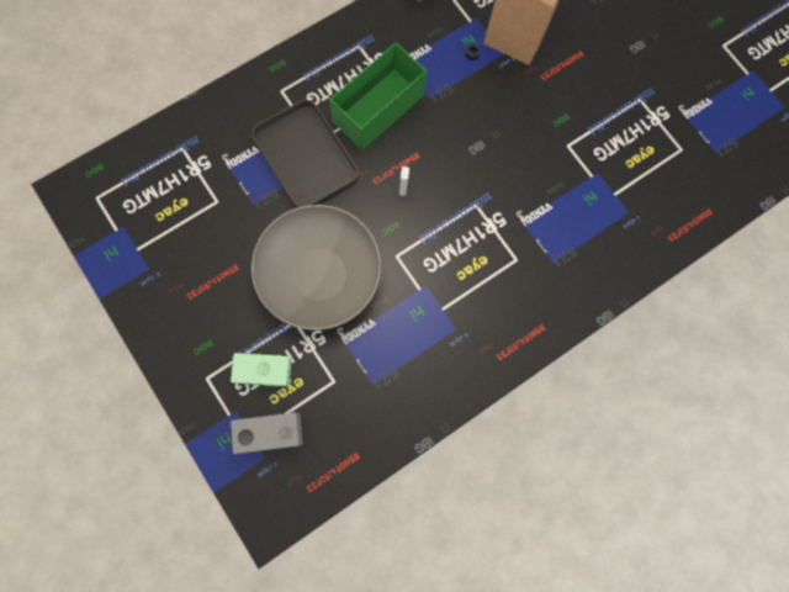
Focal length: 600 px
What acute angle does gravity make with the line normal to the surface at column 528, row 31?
Around 90 degrees.
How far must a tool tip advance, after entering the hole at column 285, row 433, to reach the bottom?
Around 5 mm.
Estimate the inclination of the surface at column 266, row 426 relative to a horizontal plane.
Around 0 degrees.
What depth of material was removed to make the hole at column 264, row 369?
Around 6 mm.
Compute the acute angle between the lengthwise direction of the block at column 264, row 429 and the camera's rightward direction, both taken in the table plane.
Around 7 degrees.
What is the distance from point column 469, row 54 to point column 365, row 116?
Around 172 mm.
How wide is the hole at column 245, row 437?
Around 19 mm.
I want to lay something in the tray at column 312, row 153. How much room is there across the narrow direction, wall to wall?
Around 92 mm.
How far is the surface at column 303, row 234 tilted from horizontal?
Around 29 degrees.
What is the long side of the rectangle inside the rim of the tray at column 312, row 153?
Around 132 mm.
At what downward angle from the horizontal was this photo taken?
Around 78 degrees.
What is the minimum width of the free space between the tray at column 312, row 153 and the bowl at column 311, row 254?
Around 17 mm.
